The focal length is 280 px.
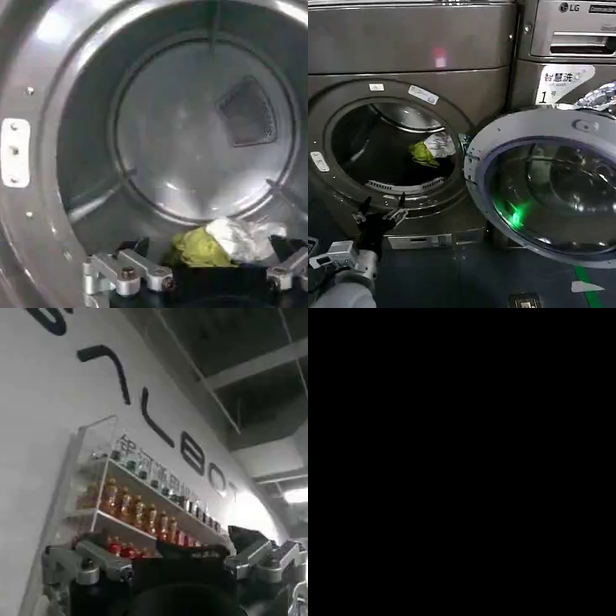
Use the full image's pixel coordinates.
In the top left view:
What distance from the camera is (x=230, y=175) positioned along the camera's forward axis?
2.922 ft

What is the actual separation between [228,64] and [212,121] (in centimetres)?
17.8

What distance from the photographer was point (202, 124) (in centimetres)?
88.5

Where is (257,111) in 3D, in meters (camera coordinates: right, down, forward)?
(0.324, -0.133, 0.832)

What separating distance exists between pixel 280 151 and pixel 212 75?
320 millimetres

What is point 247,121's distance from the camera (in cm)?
84.5

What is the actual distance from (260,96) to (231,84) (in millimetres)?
96

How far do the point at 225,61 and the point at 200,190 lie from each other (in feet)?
1.377

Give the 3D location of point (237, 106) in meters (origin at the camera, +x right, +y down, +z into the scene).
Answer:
(0.263, -0.149, 0.845)

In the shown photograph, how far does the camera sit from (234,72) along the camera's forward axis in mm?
825

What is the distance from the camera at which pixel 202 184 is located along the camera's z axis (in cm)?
91.3

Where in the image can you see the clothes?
(219, 243)

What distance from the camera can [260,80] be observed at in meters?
0.808

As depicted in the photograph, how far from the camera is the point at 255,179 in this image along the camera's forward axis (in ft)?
2.838

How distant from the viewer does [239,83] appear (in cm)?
82.9
